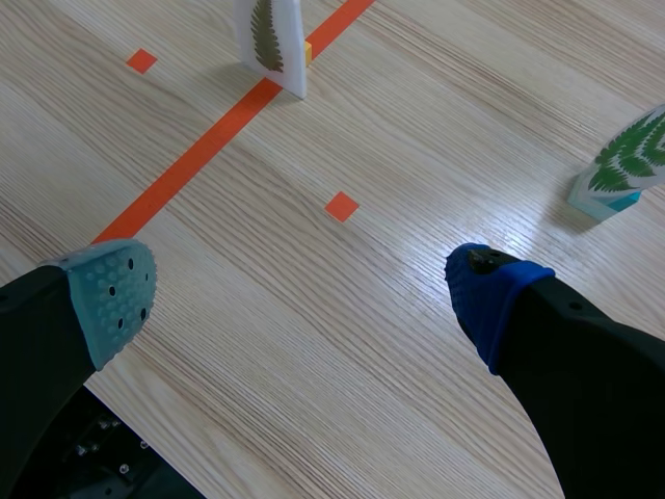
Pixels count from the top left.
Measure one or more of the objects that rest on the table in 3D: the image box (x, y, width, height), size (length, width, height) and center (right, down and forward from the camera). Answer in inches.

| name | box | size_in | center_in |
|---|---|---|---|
| teal block | [567, 175, 73, 46] | [1.5, 0.7, 1.6] | [7.9, -1.6, 12.0] |

